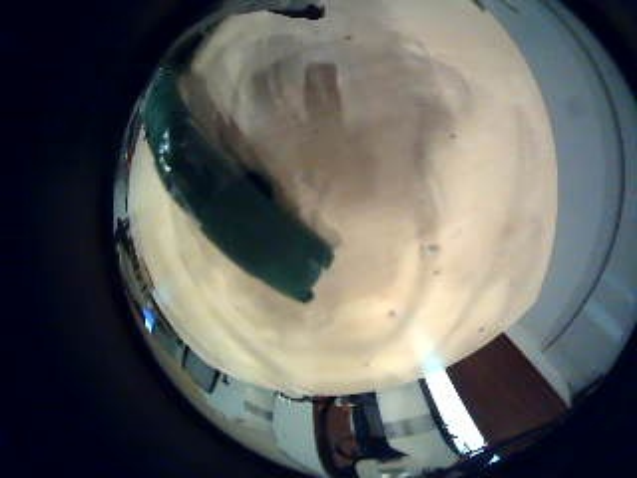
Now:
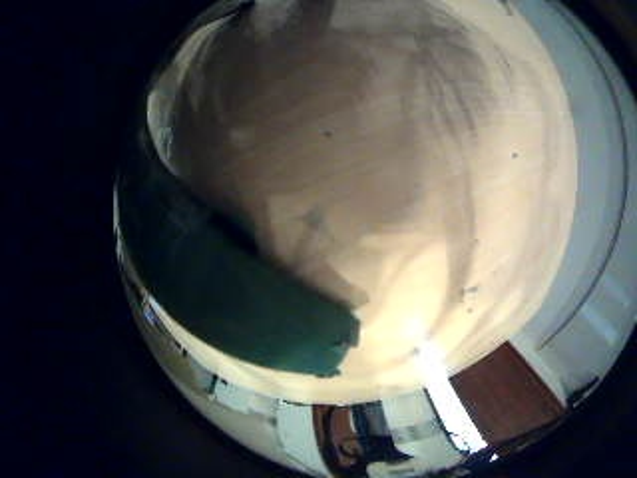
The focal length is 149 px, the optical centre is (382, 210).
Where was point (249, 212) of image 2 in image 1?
[269, 175]
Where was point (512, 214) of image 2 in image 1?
[460, 182]
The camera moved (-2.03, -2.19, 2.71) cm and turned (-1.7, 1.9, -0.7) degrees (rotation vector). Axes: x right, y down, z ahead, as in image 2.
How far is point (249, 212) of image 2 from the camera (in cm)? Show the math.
In image 1: (269, 175)
Lens distortion: too large to triangulate
Depth by eye ≈ 3.8 cm
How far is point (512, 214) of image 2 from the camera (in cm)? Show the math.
In image 1: (460, 182)
Lens distortion: too large to triangulate
Depth by eye ≈ 6.2 cm
